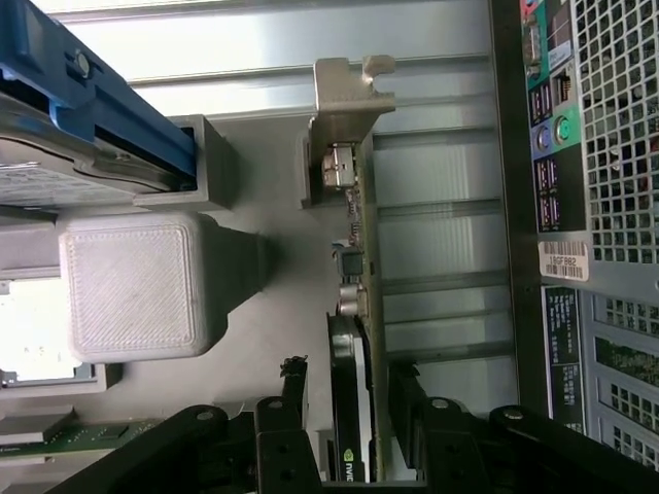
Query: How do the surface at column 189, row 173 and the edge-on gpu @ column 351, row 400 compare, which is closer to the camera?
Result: The edge-on gpu @ column 351, row 400
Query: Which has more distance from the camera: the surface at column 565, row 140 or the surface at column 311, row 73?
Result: The surface at column 311, row 73
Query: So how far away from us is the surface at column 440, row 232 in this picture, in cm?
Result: Approximately 22.2 cm
